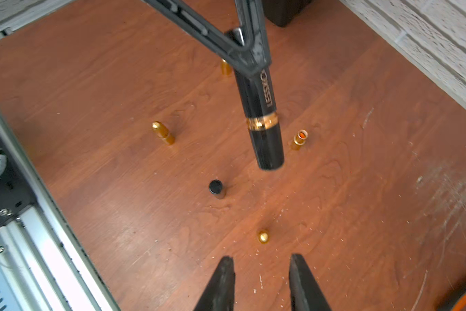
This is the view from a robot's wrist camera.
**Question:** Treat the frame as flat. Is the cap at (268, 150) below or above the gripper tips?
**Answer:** Above.

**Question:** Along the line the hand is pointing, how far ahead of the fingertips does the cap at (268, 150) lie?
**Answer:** Approx. 6.8 cm.

